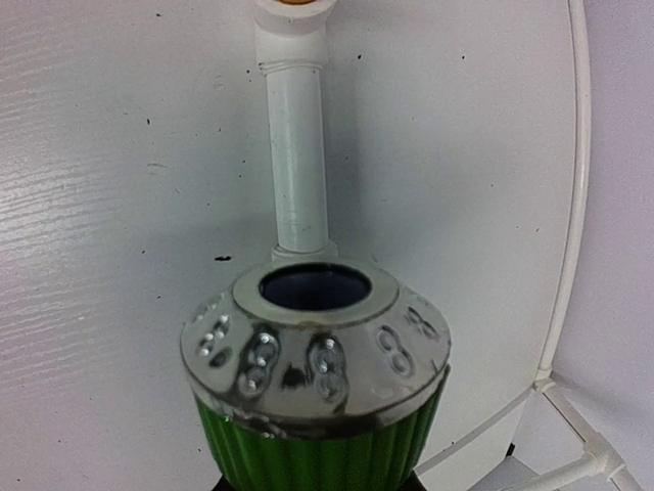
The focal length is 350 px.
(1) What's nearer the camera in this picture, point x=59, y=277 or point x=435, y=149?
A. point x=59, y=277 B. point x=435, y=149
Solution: A
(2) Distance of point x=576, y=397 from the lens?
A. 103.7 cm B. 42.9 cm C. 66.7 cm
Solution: B
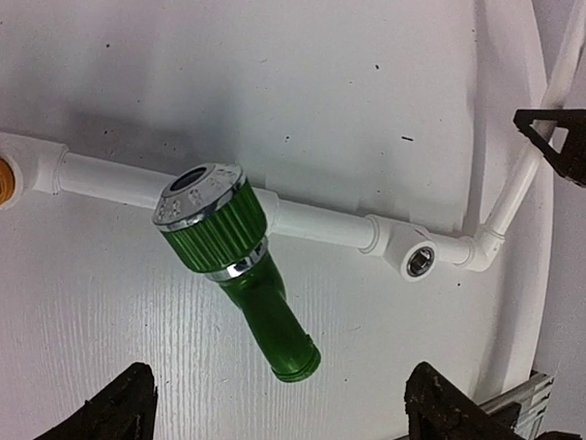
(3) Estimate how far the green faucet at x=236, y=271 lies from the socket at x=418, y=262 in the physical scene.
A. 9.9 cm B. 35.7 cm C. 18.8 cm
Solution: C
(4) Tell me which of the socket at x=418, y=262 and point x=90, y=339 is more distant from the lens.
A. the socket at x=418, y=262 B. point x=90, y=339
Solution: A
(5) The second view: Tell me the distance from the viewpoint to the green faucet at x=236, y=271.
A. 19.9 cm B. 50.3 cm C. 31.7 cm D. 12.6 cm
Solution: D
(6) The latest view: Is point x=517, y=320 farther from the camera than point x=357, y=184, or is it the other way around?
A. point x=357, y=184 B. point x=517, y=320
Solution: B
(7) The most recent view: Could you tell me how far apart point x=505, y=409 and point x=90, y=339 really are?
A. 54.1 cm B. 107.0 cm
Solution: A
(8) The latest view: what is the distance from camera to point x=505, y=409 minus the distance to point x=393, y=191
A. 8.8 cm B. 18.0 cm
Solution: A
